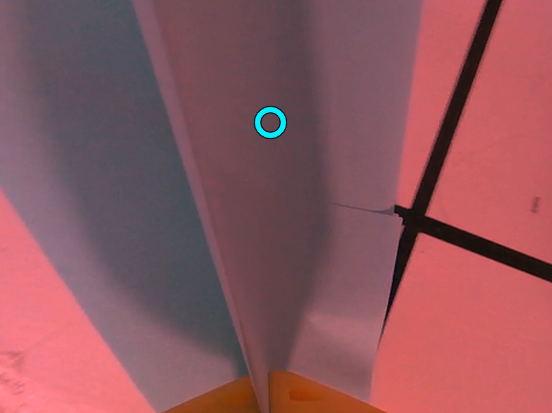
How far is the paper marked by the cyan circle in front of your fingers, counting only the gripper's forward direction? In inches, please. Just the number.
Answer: 1.4
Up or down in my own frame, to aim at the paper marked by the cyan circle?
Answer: up
